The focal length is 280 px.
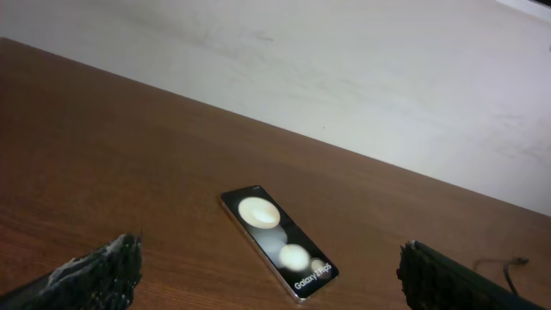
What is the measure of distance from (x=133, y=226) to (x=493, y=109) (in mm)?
699

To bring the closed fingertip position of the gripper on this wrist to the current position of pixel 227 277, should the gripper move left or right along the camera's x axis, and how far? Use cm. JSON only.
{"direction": "left", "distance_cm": 4.7}

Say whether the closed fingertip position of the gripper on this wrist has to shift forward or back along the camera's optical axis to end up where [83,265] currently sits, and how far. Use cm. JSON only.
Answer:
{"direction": "back", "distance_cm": 2.4}

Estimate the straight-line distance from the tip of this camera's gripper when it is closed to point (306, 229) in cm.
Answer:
29.0

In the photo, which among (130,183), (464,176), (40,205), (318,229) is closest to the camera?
(40,205)

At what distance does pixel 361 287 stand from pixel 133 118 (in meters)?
0.427

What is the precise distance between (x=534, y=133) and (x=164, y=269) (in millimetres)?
770

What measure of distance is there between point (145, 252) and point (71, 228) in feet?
0.243

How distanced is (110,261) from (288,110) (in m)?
0.553

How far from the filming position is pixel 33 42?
1.856ft

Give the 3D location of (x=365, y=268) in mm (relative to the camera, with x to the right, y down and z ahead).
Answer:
(112, 142, 350)

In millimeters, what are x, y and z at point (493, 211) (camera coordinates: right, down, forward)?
(491, 126, 624)

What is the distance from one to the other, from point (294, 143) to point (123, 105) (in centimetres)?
32.9

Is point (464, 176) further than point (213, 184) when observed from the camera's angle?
Yes

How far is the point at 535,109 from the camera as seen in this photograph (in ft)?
1.905

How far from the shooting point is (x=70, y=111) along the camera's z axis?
42.7cm

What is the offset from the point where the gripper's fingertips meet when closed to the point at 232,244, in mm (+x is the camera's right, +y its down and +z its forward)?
(-49, 66, 220)

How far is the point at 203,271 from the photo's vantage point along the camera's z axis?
27.5cm

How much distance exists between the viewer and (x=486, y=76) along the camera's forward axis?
1.818ft

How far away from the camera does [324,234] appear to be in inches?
14.91

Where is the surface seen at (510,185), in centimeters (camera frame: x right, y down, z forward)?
(57.0, 7.3, 67.1)

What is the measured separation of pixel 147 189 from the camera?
1.123ft

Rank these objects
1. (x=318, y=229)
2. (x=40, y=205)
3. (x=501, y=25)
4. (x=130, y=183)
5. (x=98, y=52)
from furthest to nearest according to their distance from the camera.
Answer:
(x=98, y=52), (x=501, y=25), (x=318, y=229), (x=130, y=183), (x=40, y=205)

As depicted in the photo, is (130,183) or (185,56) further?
(185,56)

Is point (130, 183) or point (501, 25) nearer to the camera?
point (130, 183)

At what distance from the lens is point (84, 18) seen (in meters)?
0.540

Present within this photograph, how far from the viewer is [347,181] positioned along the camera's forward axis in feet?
1.726
